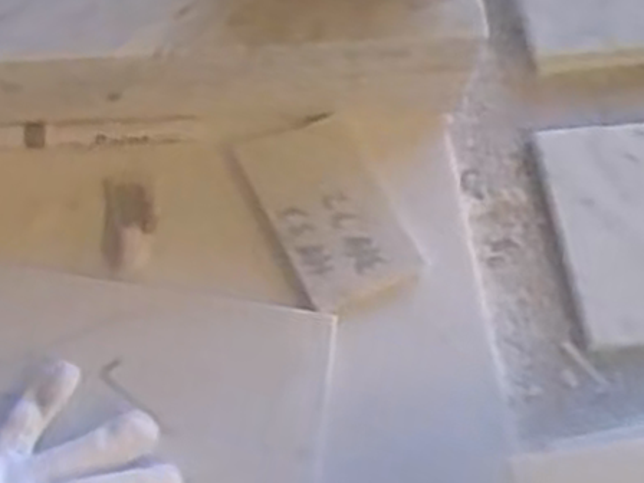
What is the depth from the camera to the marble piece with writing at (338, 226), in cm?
65.9
